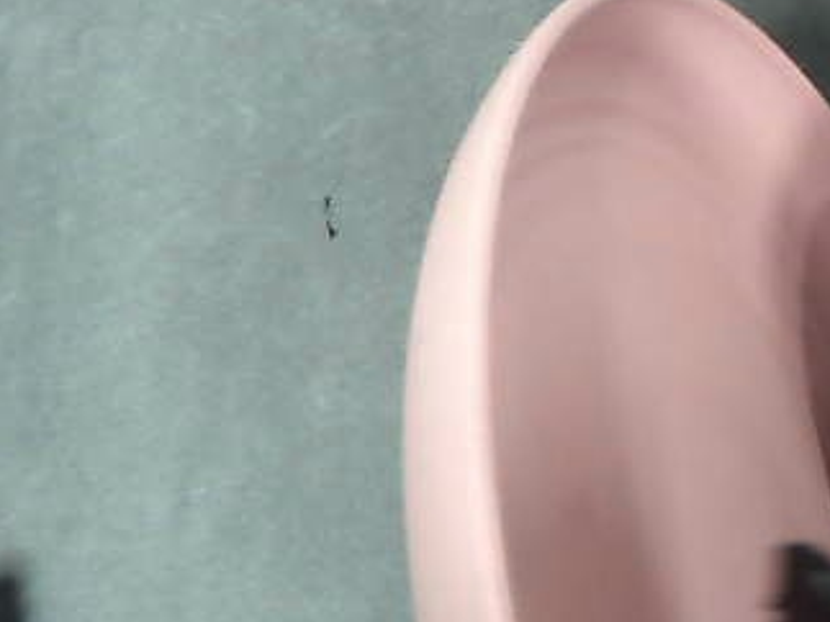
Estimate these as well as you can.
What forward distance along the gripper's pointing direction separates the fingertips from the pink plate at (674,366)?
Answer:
Around 7.4 cm
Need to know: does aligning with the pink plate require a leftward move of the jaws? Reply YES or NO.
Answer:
NO
